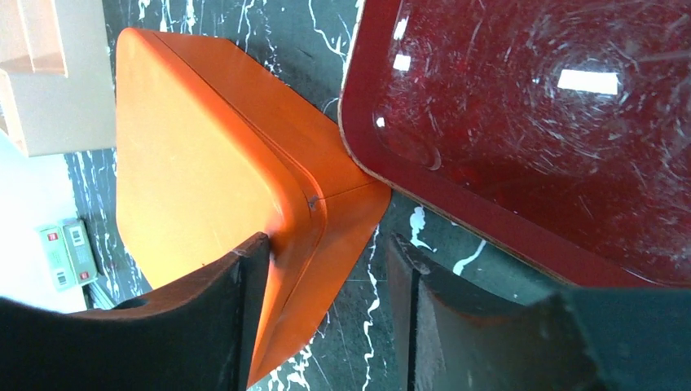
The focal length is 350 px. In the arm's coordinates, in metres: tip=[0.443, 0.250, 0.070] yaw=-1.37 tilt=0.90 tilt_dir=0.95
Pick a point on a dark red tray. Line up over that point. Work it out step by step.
Dark red tray: pixel (514, 113)
Spot straight below the gripper: (327, 240)
Error right in the picture: about 0.055 m
Error up in the picture: about 0.052 m
Picture right, in the arm's axes = (cos(yaw), sin(yaw)) = (cos(-1.37), sin(-1.37)) = (0.199, -0.980)
Picture up, in the arm's axes = (-sin(yaw), cos(yaw)) = (0.980, 0.199)
Move = error right * picture right + error up * picture up = 0.055 * (0.199, -0.980) + 0.052 * (0.980, 0.199) = (0.062, -0.044) m
Goal = tip + move = (0.443, 0.250) + (0.062, -0.044) = (0.505, 0.206) m
Length of the move = sqrt(0.062^2 + (-0.044)^2) = 0.076 m
Already lined up (within 0.02 m)? 0.076 >= 0.02, so no
